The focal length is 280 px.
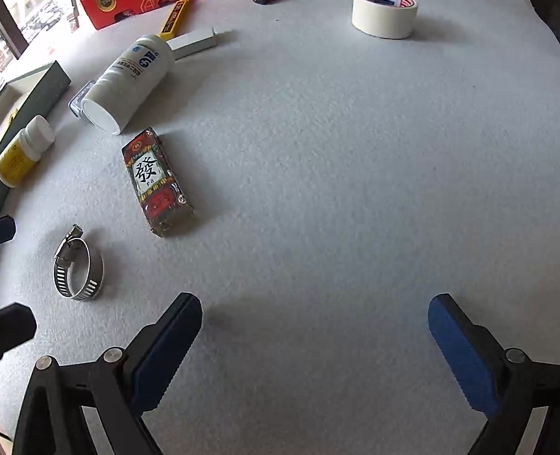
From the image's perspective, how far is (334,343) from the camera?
0.110 metres

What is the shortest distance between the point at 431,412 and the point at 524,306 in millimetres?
71

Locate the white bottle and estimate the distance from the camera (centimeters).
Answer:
(129,83), 14.8 centimeters

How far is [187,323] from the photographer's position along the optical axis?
0.334 ft

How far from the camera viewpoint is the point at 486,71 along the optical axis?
0.502ft

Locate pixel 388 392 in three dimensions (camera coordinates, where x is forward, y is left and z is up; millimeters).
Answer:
(99, -44, -71)

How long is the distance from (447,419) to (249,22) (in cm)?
31.0

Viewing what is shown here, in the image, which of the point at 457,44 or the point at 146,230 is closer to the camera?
the point at 146,230

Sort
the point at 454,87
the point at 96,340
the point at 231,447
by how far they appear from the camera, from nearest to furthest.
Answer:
the point at 231,447 → the point at 96,340 → the point at 454,87

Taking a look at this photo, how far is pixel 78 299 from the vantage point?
0.127 meters

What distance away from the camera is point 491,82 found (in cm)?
14.9

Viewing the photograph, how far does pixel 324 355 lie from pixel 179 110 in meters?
0.168

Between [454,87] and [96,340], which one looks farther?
[454,87]

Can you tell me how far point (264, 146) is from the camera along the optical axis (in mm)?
148

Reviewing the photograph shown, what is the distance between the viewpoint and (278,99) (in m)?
0.160

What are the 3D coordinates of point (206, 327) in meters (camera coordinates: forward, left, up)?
(0.119, 0.034, -0.045)

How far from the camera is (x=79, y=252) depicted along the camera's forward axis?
5.59 inches

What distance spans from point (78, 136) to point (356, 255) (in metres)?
0.229
